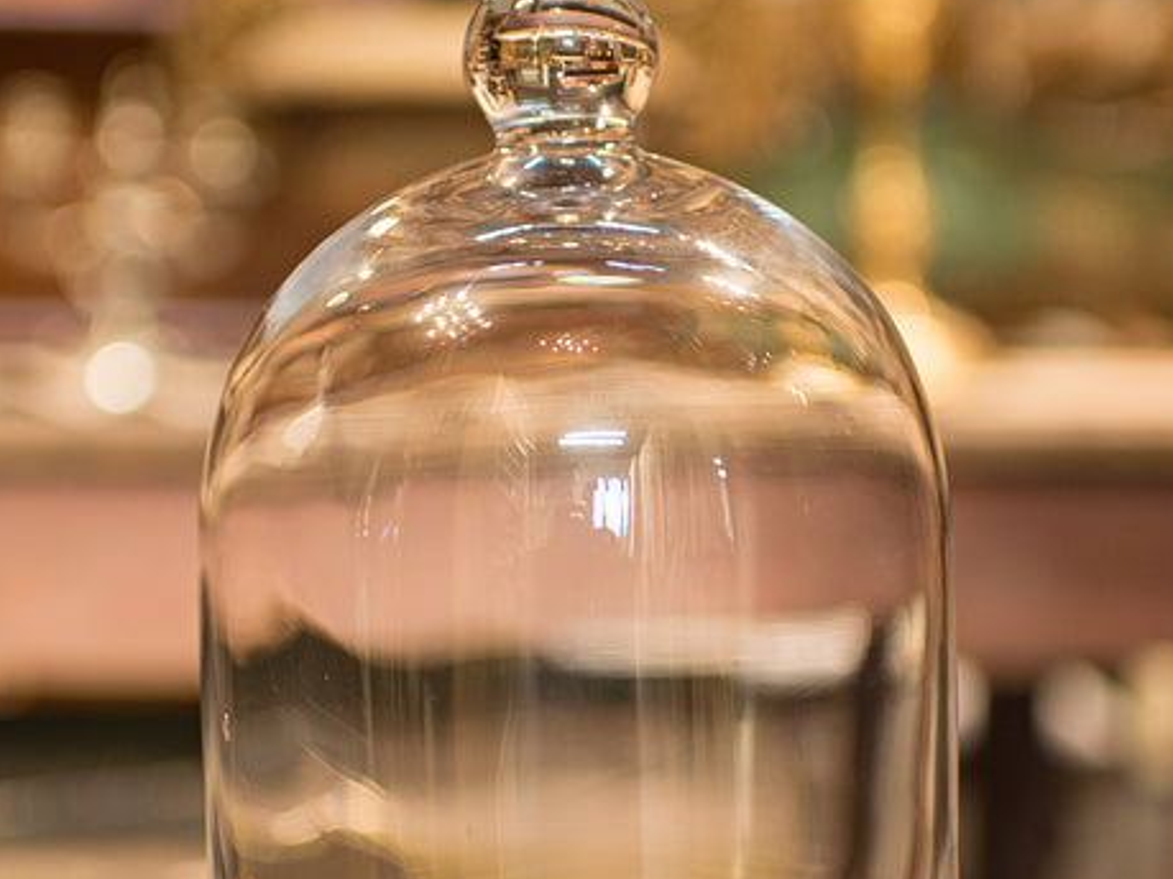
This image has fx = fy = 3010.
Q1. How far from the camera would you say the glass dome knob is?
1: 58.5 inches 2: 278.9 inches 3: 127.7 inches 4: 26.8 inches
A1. 4

